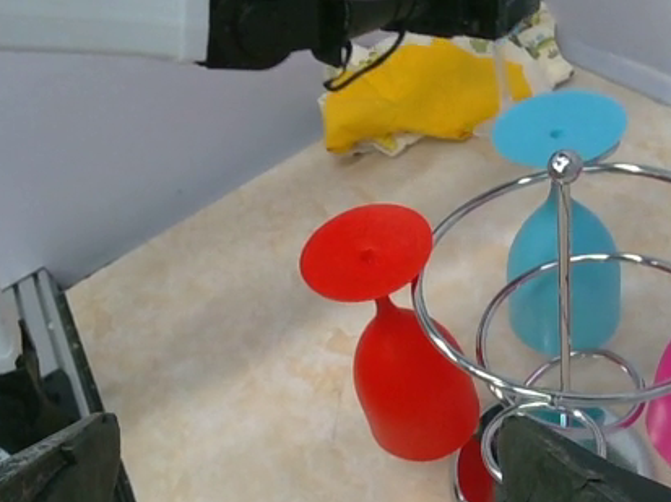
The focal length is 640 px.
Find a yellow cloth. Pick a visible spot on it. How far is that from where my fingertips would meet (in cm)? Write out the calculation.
Where the fingertips would meet: at (310, 423), depth ≈ 14.9 cm
Yellow cloth: at (436, 88), depth ≈ 78.2 cm
Ahead = object depth − fingertip depth = 78.2 − 14.9 = 63.3 cm
Right of the fingertips ≈ 13.9 cm
Down from the fingertips ≈ -32.6 cm
Total distance = √(ahead² + right² + down²) = √(63.3² + 13.9² + (-32.6)²) = 72.5 cm
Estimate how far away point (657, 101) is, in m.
0.72
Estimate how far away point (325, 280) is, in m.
0.34
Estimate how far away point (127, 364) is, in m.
0.70
